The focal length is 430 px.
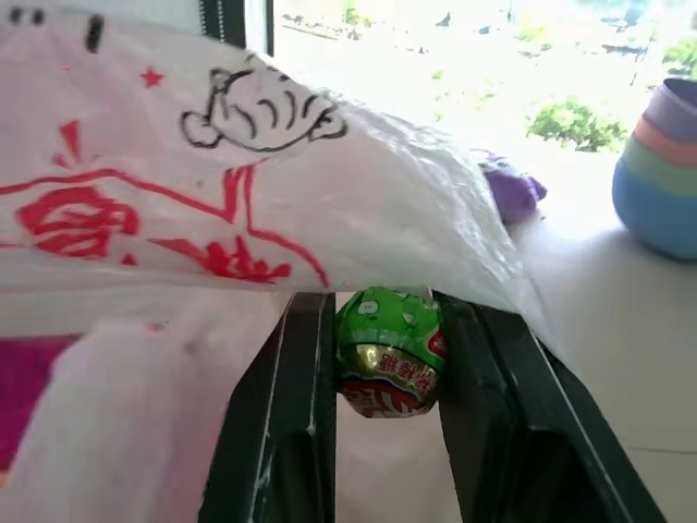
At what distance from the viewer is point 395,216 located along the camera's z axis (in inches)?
3.09

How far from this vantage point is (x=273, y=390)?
0.062 meters

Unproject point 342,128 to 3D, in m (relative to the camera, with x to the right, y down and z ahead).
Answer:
(0.000, -0.028, 0.089)

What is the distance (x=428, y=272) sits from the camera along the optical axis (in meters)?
0.075

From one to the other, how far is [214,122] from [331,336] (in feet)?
0.159

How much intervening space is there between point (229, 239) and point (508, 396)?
54 mm

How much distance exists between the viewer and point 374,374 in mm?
73

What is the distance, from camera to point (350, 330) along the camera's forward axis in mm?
77

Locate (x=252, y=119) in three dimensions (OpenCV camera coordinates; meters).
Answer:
(-0.018, -0.028, 0.086)

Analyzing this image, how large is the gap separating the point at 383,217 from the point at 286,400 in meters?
0.037

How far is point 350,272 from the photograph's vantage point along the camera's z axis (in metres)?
0.079

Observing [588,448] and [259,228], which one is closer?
[588,448]

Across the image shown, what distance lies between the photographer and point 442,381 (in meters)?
0.075

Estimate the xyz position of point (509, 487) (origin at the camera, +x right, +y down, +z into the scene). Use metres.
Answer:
(0.024, 0.033, 0.062)

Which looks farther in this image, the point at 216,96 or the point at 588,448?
the point at 216,96

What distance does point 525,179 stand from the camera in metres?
0.456

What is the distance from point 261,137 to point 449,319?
0.165 ft

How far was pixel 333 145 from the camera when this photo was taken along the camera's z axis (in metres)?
0.086

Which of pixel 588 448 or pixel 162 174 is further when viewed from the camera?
pixel 162 174

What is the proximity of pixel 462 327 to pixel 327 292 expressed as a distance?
25 mm

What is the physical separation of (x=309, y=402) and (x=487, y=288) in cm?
3.4
